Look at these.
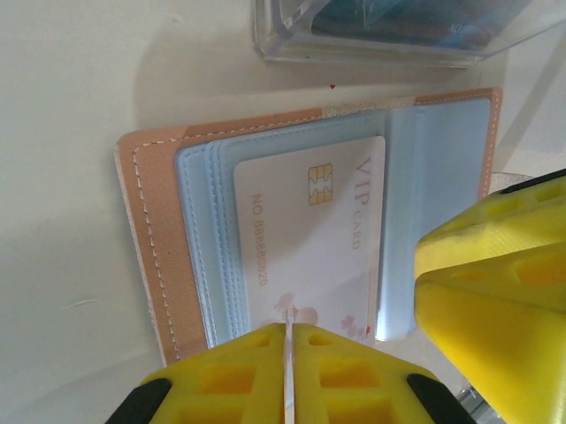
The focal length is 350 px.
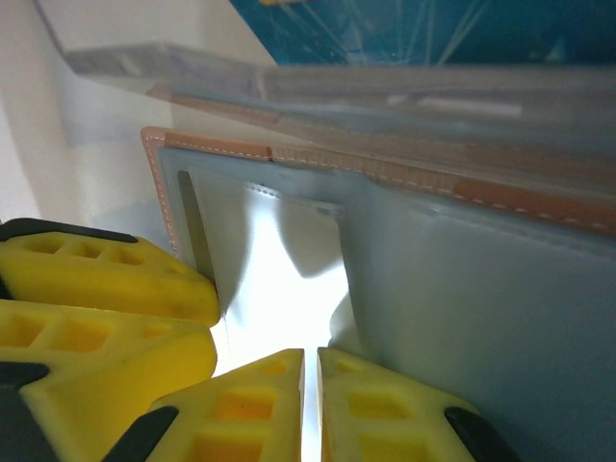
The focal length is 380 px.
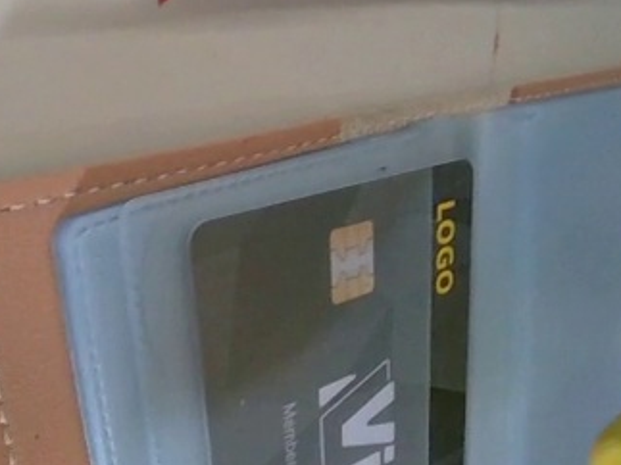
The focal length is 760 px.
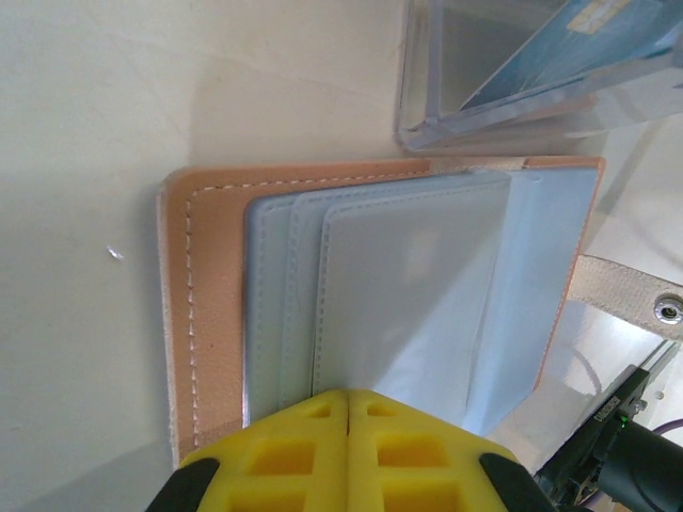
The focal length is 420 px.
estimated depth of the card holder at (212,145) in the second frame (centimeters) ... 10.9
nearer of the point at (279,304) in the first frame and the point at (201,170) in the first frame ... point at (201,170) in the first frame
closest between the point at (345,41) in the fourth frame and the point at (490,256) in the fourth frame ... point at (345,41) in the fourth frame
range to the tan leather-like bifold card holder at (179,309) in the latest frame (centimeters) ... 6.7
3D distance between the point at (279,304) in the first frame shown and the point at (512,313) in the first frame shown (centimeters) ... 6.1
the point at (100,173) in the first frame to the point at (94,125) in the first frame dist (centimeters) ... 1.0
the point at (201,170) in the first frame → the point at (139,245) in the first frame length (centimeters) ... 2.3
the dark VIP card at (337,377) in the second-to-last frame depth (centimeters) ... 11.0
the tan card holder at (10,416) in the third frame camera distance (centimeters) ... 8.1
